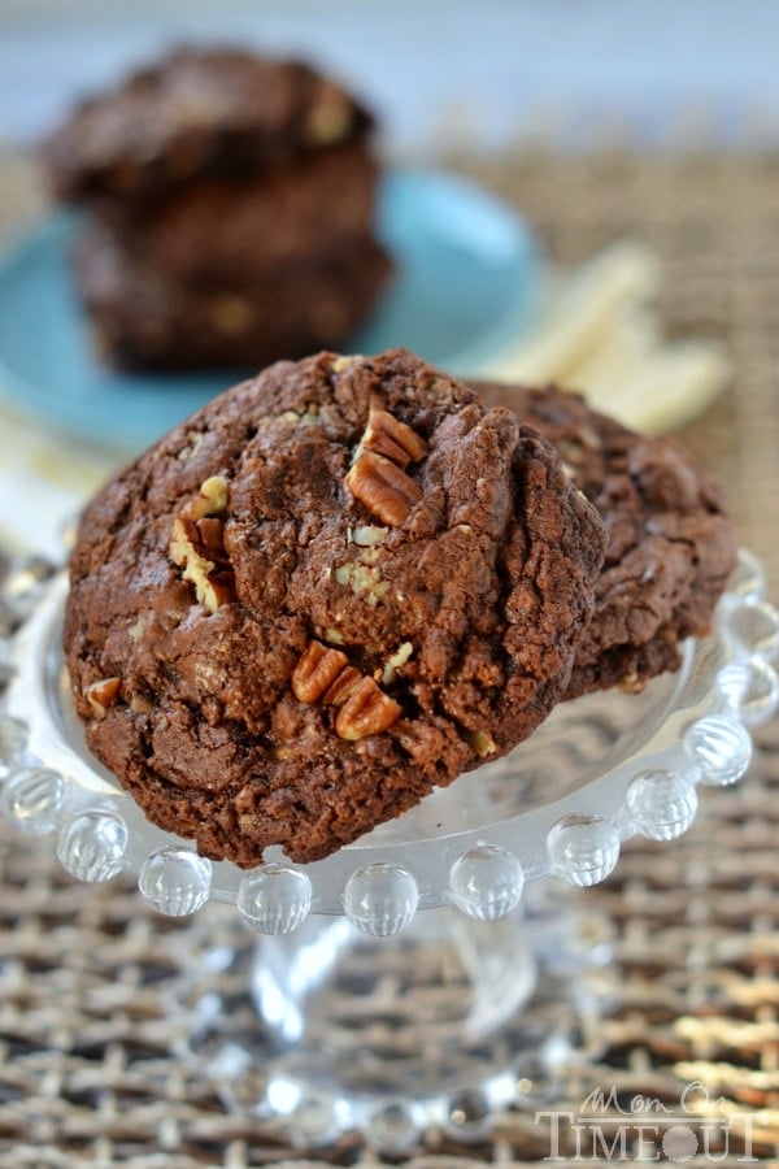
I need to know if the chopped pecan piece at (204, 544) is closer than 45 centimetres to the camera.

yes

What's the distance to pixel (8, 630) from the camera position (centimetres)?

37.8

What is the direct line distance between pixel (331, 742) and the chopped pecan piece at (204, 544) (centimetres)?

3.8

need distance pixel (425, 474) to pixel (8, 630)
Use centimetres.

9.1

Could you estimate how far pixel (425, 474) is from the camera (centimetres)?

32.7

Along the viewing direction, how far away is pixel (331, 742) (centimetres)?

31.7

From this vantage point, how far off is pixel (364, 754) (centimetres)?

31.5

